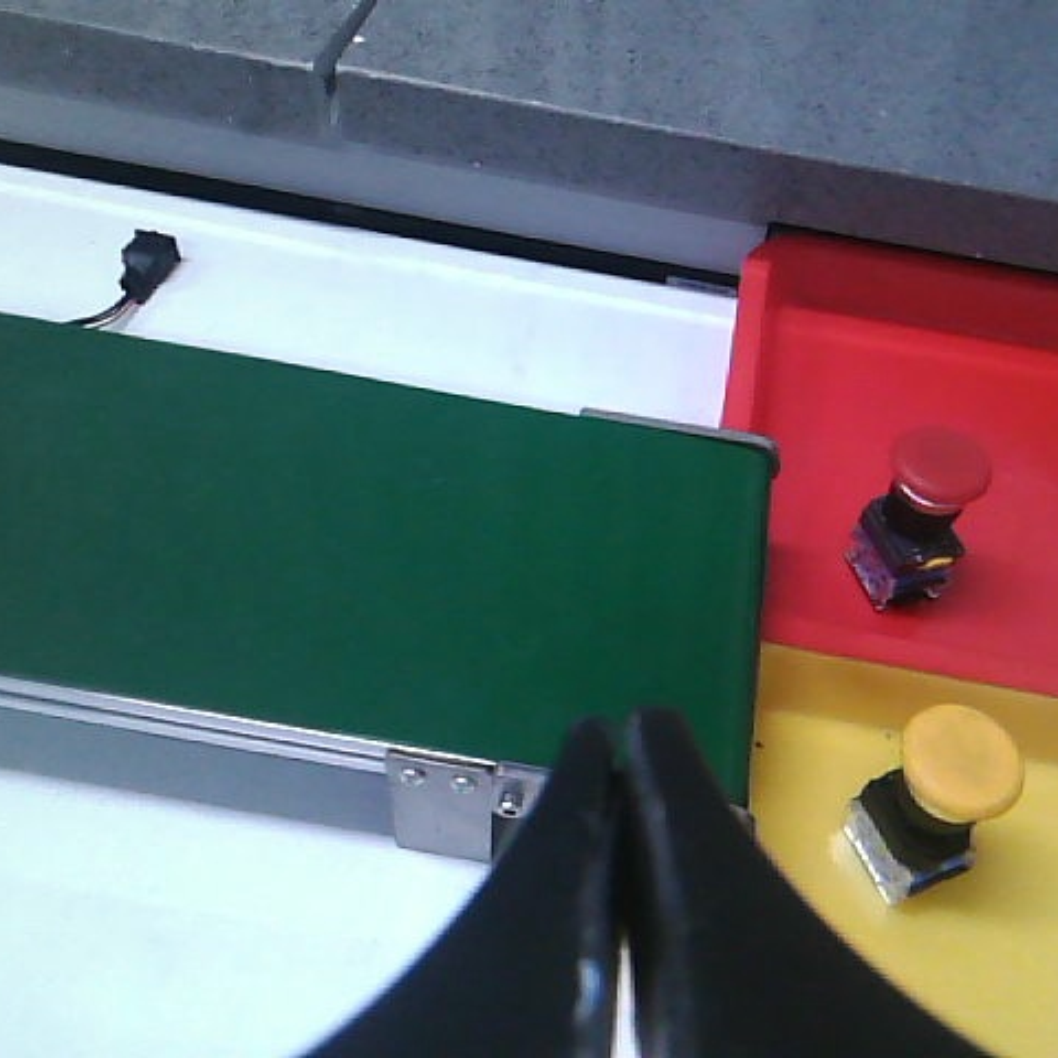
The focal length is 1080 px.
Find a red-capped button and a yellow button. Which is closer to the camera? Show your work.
Red-capped button: at (940, 463), depth ≈ 41.3 cm
Yellow button: at (964, 770), depth ≈ 33.4 cm
Comparison: 33.4 < 41.3
Closer: yellow button
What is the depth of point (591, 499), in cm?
39.7
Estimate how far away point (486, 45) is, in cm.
53.9
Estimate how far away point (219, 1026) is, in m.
0.340
